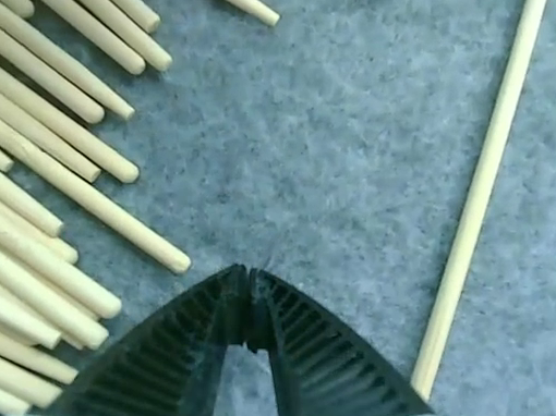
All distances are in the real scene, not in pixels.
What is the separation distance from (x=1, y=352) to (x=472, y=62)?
15.4cm

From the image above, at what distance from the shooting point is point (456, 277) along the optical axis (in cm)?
13.8

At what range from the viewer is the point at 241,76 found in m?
0.142

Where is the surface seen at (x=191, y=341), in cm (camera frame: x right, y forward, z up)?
(-1.7, 9.9, -2.7)

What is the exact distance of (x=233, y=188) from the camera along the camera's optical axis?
13.9cm

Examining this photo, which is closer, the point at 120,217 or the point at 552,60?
the point at 120,217

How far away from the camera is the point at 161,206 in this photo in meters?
0.137

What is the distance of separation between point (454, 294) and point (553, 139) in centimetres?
5.8

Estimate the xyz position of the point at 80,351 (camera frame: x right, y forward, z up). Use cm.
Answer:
(-5.2, 13.1, -3.8)

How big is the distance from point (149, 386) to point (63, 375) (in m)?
0.054

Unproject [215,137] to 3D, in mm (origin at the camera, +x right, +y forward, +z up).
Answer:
(-18, 140, 20)

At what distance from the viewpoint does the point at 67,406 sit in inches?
3.19

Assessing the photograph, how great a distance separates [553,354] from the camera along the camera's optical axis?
0.143 meters

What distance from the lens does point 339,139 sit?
0.143 meters

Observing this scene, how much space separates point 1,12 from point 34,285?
0.076m

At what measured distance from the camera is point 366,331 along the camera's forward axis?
5.47 inches

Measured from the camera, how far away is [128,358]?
0.305 feet

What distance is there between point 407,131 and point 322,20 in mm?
42

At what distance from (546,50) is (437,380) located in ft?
0.346
